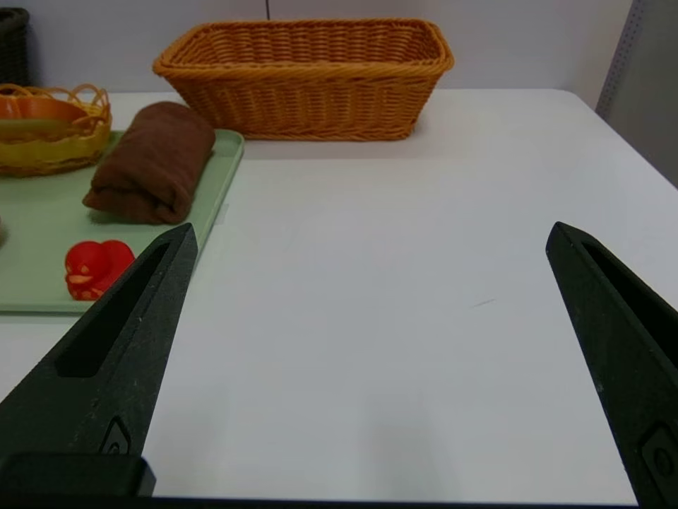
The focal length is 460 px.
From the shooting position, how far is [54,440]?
60mm

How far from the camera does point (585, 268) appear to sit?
0.324ft

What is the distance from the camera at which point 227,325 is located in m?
0.284

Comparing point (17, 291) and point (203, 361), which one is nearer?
point (203, 361)

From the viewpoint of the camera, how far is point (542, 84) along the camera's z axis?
61.6cm

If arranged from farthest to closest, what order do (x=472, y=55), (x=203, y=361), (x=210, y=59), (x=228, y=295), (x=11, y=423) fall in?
(x=472, y=55) → (x=210, y=59) → (x=228, y=295) → (x=203, y=361) → (x=11, y=423)

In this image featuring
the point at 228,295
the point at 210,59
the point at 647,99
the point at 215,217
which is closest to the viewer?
the point at 228,295

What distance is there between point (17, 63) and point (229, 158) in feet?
1.081

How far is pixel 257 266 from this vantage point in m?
0.328

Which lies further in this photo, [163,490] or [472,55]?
[472,55]

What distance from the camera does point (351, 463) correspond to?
0.215 meters

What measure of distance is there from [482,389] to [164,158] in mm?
282

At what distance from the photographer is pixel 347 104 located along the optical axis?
45.6 cm

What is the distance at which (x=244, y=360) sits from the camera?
26.2cm

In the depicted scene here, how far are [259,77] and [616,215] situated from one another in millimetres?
331

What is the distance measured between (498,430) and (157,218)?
0.286 metres

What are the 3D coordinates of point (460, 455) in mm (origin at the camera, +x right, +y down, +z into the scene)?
(58, 95, 217)

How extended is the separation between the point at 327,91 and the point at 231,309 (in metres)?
0.248

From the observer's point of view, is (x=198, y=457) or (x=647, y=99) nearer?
(x=198, y=457)

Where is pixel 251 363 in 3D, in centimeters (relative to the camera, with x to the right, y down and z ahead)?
(-5.0, 6.2, 26.1)

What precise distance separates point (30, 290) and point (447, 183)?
34.2 centimetres

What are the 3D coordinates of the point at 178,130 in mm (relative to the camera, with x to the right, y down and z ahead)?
(-136, -105, 384)

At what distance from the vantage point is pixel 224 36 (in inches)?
22.06
